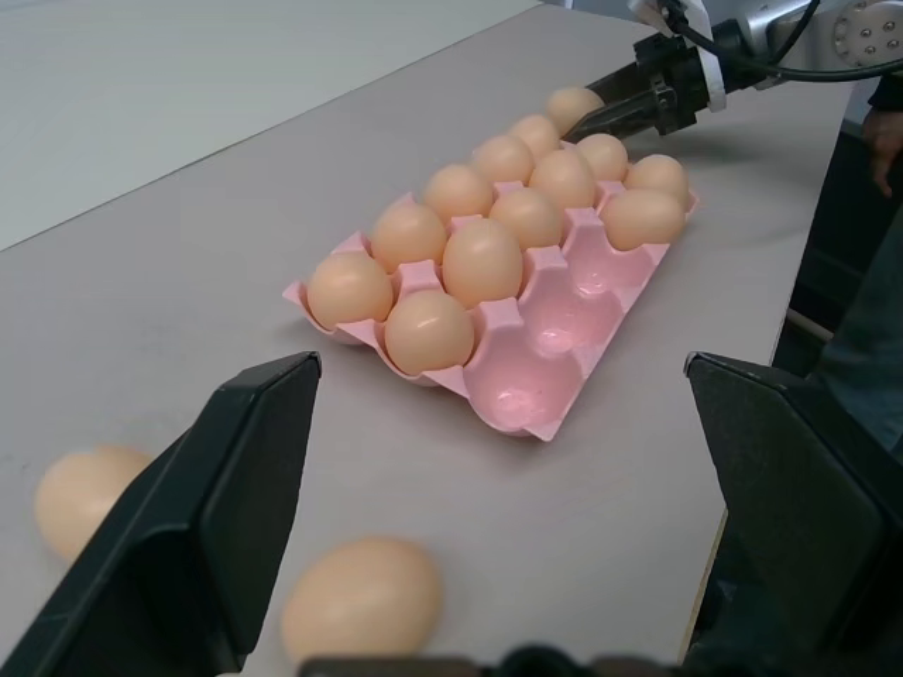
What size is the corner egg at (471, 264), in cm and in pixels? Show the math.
Physical size ~ 3.7 cm
Endpoints: (442, 272), (520, 251)
Size in pixels = sqrt((520 - 442)**2 + (272 - 251)**2) = 81 px
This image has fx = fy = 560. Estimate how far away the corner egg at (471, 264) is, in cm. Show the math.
Distance = focal length * physical size / size in pixels = 560 * 3.7 / 81 = 25.6 cm
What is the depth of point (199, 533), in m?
0.059
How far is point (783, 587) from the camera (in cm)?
7.6
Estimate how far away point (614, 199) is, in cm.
30.0
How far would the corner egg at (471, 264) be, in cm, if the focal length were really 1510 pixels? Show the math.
Distance = focal length * physical size / size in pixels = 1510 * 3.7 / 81 = 69.0 cm
